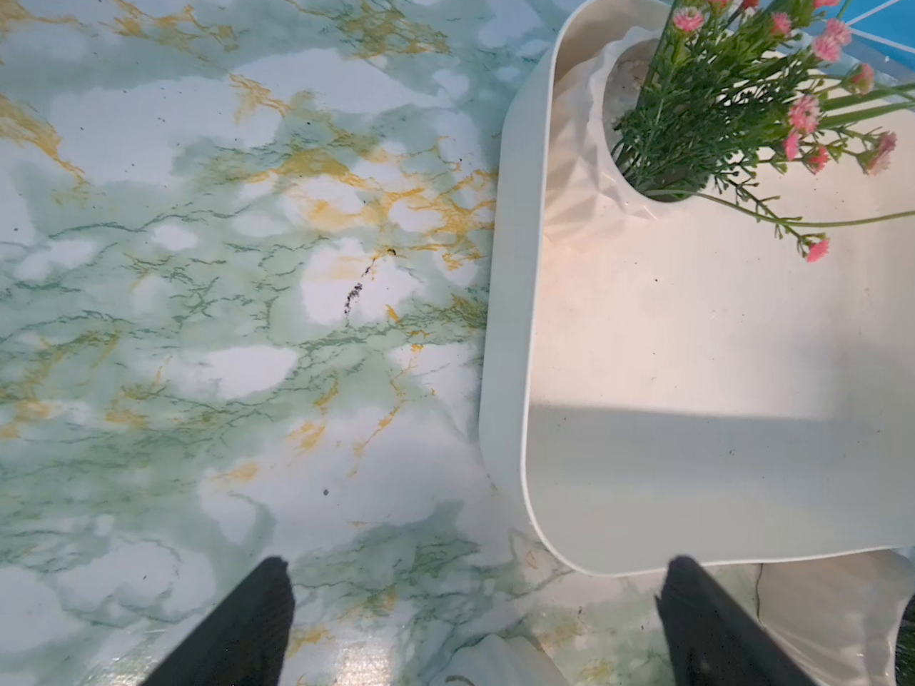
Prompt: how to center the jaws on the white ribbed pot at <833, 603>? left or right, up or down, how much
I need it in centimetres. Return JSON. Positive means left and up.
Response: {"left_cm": -22.9, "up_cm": -20.1}

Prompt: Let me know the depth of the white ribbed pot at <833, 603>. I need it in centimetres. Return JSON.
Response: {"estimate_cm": 30.1}

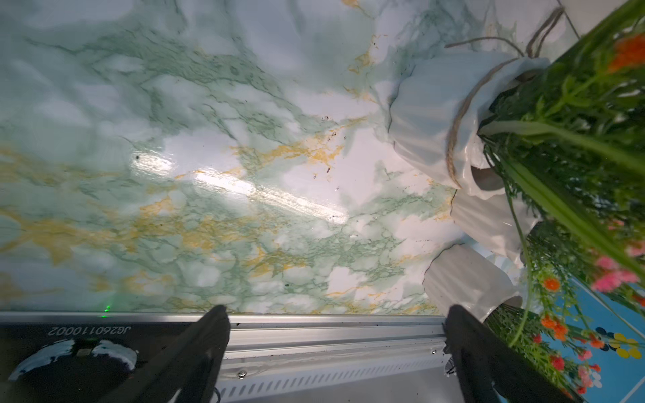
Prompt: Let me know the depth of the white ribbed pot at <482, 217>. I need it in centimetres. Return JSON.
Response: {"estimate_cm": 24.6}

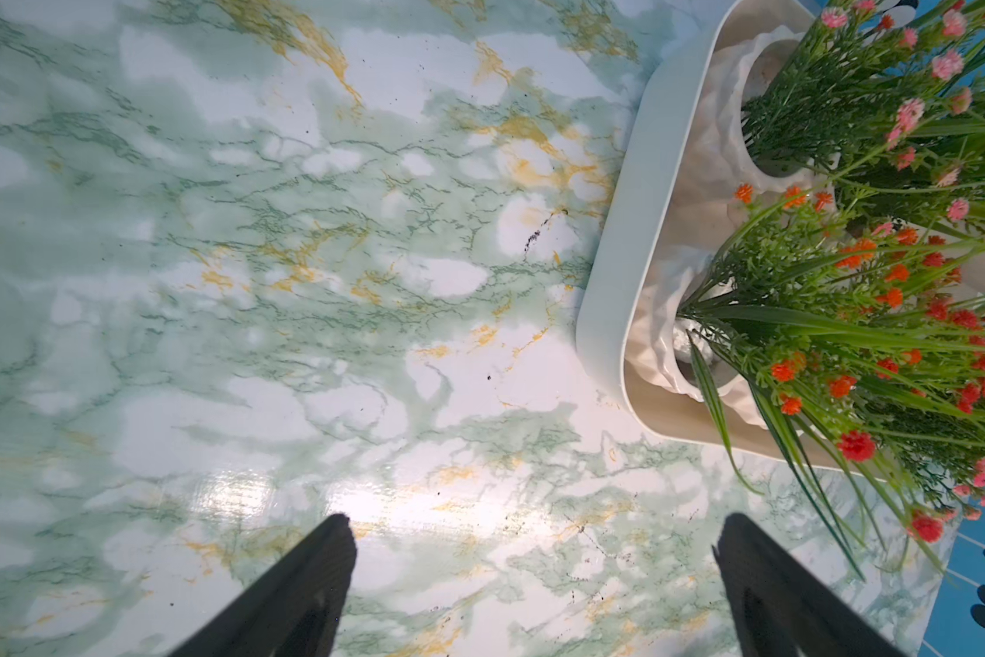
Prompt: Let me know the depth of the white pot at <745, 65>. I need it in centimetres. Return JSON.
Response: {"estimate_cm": 21.2}

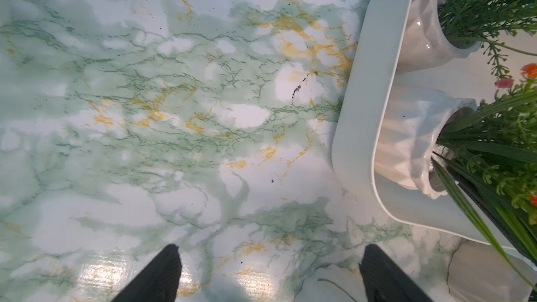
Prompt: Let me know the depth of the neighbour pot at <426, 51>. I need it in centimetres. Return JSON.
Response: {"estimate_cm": 22.7}

